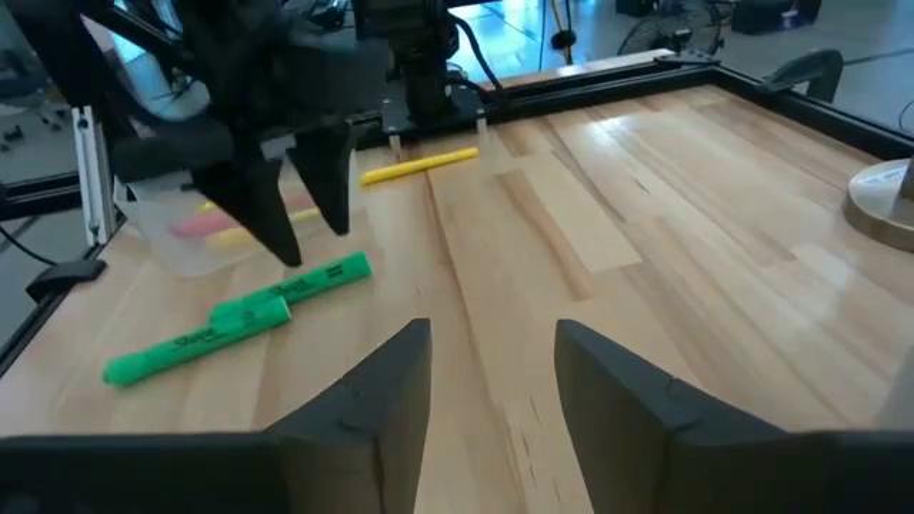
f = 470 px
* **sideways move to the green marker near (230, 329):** Left: 16.2 centimetres
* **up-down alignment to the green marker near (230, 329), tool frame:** Down: 9.8 centimetres
